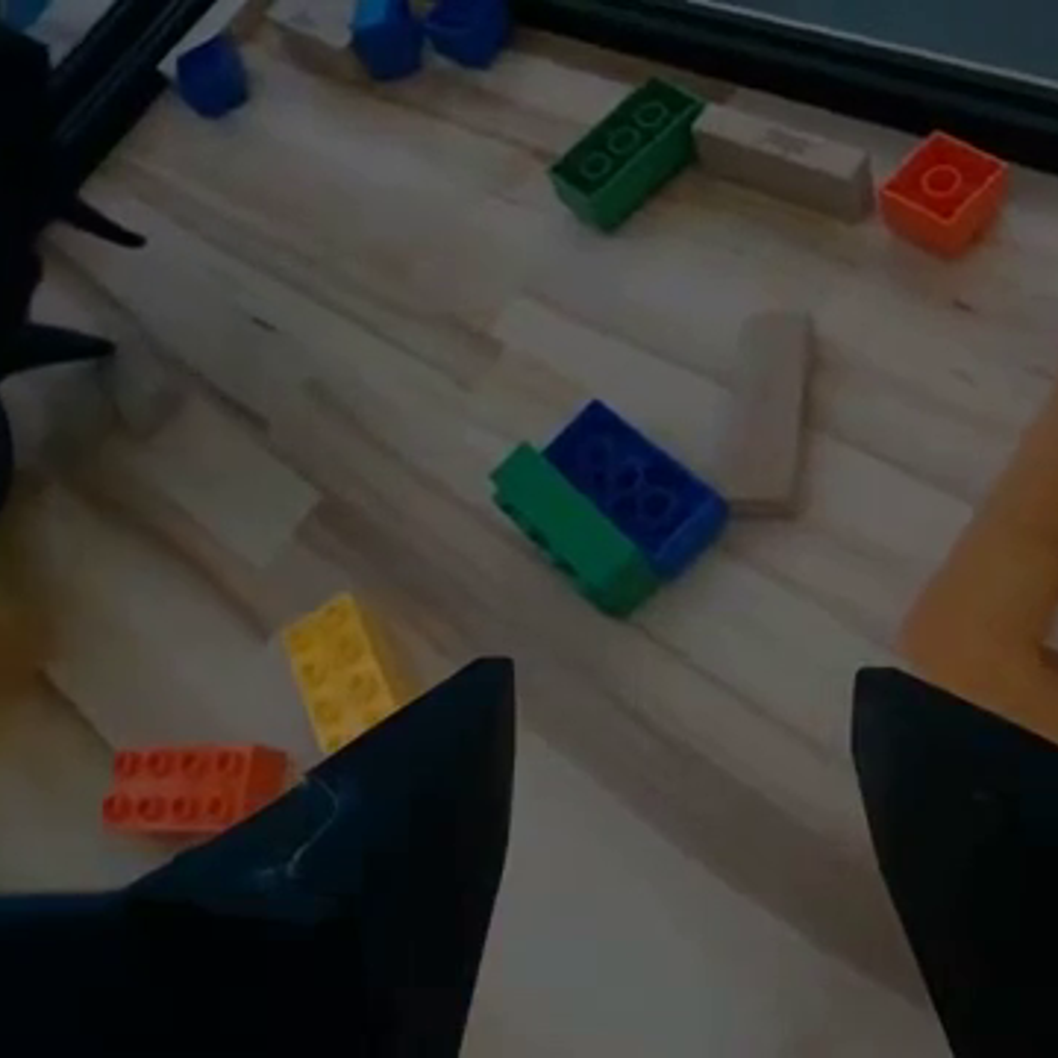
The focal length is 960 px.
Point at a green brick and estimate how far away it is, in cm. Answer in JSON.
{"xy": [633, 151], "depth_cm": 39.7}
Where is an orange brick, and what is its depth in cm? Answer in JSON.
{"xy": [944, 189], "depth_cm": 35.0}
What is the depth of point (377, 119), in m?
0.495
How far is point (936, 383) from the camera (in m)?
0.335
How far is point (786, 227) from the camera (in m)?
0.382
